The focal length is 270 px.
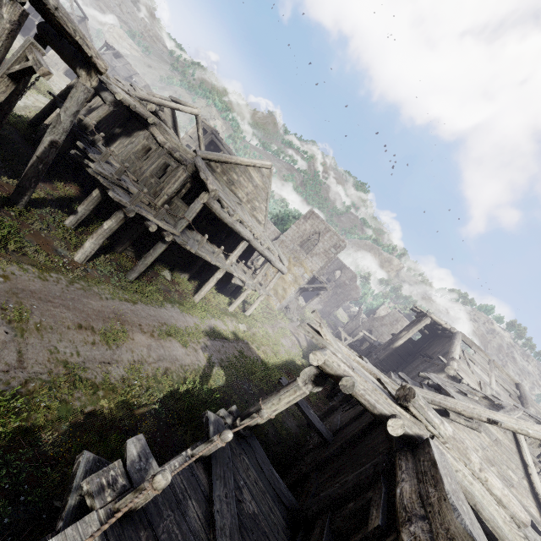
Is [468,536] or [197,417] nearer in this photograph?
[468,536]

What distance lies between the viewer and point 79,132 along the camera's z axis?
12.6 m

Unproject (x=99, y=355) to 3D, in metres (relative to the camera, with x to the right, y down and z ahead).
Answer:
(-4.60, 2.28, 7.27)

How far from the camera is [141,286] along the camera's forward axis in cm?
1228

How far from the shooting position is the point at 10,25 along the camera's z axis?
672 centimetres

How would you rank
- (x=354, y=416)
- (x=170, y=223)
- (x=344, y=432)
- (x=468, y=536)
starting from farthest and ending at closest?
1. (x=170, y=223)
2. (x=354, y=416)
3. (x=344, y=432)
4. (x=468, y=536)

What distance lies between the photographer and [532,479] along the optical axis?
37.0 ft

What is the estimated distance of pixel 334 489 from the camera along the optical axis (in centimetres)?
535

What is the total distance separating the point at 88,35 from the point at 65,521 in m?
67.2

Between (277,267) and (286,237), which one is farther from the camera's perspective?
(286,237)

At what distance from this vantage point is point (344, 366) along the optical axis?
5891mm

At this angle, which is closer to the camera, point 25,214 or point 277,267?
point 25,214

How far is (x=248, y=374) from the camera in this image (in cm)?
1394

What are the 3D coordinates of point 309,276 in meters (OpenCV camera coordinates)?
(4.53, 0.73, 31.14)

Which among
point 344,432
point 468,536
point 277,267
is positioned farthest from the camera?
point 277,267

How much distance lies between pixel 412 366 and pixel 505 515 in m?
18.9

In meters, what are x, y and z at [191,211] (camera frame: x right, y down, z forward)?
(-3.50, -2.60, 11.98)

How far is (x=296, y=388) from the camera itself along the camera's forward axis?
5.99 meters

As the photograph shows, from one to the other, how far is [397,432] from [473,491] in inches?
57.7

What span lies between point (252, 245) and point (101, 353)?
35.2 ft

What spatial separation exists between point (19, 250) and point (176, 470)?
27.0 ft

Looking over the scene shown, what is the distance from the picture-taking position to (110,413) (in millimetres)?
6270

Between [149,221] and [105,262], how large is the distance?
2611 millimetres
